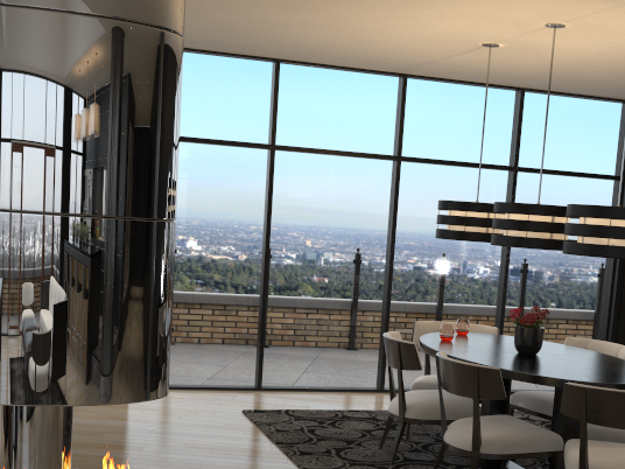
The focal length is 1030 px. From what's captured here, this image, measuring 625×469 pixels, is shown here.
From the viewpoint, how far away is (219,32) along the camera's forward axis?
753 cm

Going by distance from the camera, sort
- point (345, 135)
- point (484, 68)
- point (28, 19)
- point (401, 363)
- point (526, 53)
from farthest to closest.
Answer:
point (345, 135) → point (484, 68) → point (526, 53) → point (401, 363) → point (28, 19)

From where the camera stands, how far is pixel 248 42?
25.9ft

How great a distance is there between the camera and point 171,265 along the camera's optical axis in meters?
3.48

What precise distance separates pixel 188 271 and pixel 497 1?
3784mm

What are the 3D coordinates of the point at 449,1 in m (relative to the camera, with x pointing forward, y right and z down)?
(5.85, 0.76, -1.27)

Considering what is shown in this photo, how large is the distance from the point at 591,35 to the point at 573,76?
1809 mm

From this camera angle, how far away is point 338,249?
29.1 feet

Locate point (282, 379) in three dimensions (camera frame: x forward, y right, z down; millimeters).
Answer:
(8776, -256, 1242)

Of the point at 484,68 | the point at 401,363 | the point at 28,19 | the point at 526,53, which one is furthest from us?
the point at 484,68

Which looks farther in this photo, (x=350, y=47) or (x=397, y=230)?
(x=397, y=230)

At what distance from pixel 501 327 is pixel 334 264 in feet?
5.50

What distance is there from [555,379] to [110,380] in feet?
9.18

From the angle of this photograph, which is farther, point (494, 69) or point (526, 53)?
point (494, 69)

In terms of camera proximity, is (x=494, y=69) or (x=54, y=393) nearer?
(x=54, y=393)

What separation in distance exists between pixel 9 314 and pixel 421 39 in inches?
179

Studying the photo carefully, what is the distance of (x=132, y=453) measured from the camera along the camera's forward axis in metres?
6.26

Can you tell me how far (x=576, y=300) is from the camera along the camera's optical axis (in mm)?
9457

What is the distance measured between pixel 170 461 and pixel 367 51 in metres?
3.47

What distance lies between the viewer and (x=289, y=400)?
8311 mm

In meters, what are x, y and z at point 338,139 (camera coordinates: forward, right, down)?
(8.81, 0.23, -0.79)

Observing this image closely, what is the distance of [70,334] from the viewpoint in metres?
3.22

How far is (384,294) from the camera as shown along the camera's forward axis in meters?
8.98
